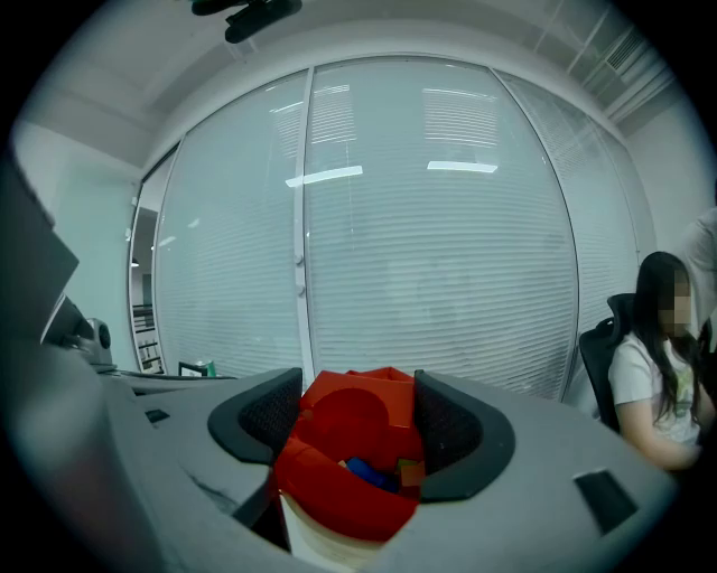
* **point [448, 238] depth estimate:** 43.6 centimeters
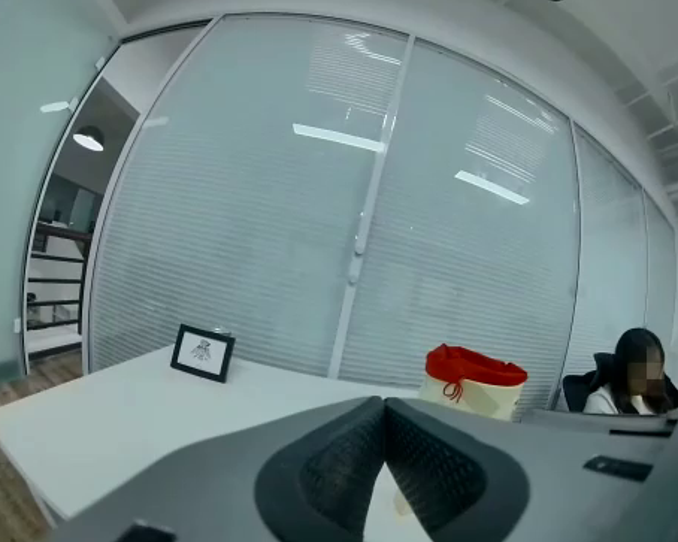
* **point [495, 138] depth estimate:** 74.5 centimeters
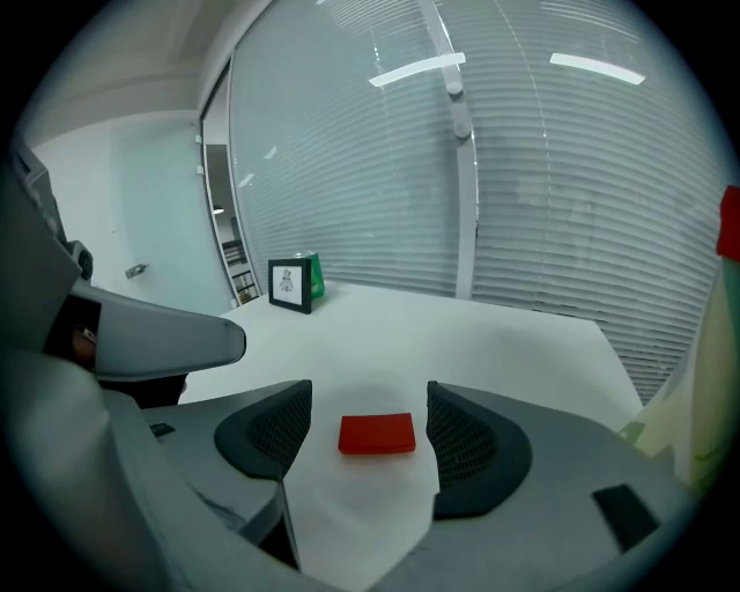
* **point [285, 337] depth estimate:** 27.1 centimeters
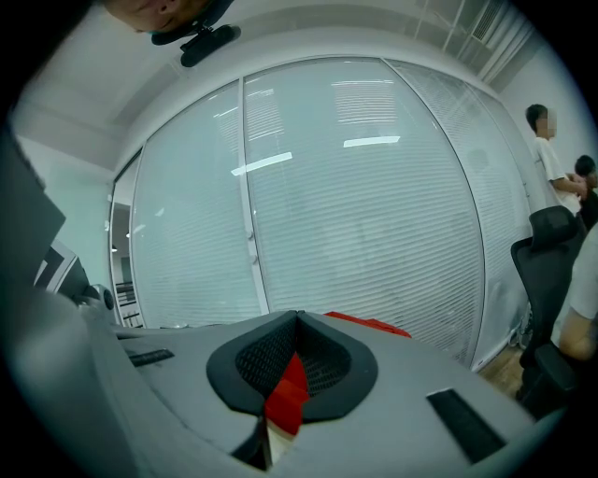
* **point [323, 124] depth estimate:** 50.7 centimeters
